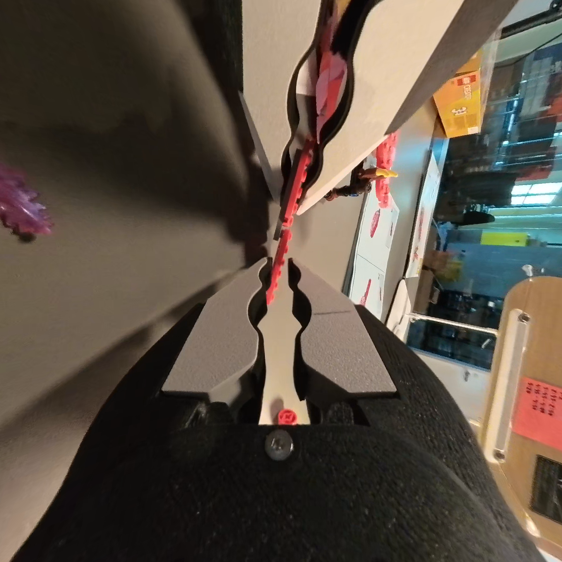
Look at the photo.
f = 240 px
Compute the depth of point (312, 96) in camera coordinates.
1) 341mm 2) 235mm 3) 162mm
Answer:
3)
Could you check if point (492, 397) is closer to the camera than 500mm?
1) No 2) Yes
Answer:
2)
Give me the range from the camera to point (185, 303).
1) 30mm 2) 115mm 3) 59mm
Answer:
2)
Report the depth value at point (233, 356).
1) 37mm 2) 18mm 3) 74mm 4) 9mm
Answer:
3)
